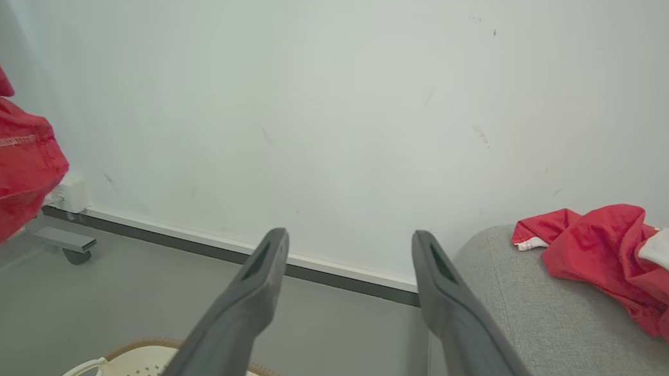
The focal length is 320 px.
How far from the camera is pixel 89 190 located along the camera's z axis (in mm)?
908

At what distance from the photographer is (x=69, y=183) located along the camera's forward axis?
0.866 metres

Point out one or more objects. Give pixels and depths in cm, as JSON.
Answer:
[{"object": "woven grey seat", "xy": [555, 361], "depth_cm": 23.7}]

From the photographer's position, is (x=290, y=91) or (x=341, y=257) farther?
(x=341, y=257)

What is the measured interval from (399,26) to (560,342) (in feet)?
1.654

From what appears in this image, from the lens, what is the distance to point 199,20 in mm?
634

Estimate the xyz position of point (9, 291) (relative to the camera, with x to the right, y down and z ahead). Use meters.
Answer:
(-0.760, 0.238, 0.709)

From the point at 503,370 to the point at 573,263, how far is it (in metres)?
0.326

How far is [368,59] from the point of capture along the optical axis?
57.0 cm

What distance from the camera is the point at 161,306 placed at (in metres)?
0.702

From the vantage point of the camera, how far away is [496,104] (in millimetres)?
533

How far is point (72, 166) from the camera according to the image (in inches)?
34.71

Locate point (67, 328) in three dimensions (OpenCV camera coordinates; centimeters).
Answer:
(-55.3, 28.9, 62.7)

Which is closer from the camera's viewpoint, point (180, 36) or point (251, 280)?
point (251, 280)

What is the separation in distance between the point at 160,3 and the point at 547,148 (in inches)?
30.45

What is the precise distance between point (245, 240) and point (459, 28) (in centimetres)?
66.0

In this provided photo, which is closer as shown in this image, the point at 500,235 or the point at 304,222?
the point at 500,235

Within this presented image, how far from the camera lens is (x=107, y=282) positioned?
757 millimetres
